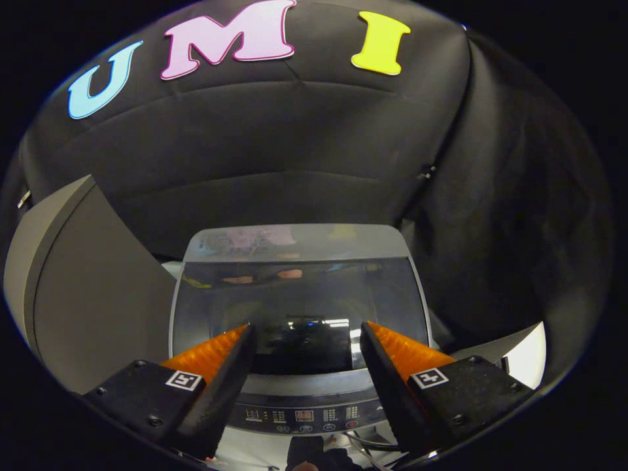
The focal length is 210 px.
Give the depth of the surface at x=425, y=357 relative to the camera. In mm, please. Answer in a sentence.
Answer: From the lens, the surface at x=425, y=357 is about 87 millimetres away.
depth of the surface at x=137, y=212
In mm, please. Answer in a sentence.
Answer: From the viewpoint of this photo, the surface at x=137, y=212 is 608 millimetres away.
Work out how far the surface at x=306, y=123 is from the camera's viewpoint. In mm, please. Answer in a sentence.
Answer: The z-distance from the camera to the surface at x=306, y=123 is 517 millimetres.
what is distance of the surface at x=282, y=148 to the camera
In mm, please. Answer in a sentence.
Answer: Looking through the camera, the surface at x=282, y=148 is about 565 millimetres away.
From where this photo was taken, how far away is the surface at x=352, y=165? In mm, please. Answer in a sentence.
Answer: In camera coordinates, the surface at x=352, y=165 has a depth of 639 millimetres.
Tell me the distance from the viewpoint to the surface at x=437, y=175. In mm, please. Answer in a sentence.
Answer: The estimated depth of the surface at x=437, y=175 from the camera is 658 millimetres.
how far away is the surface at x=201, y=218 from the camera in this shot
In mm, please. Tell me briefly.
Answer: The surface at x=201, y=218 is at a depth of 704 millimetres.
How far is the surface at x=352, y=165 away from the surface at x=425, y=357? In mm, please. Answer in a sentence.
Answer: The actual distance between the surface at x=352, y=165 and the surface at x=425, y=357 is close to 647 millimetres.
